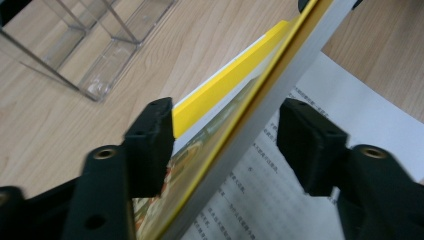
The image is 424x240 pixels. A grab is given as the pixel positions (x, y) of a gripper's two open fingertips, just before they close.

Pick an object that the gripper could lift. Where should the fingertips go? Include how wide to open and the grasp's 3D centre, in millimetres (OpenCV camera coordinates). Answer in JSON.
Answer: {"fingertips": [[126, 47], [136, 30]], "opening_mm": 26, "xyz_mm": [-92, -92, 245]}

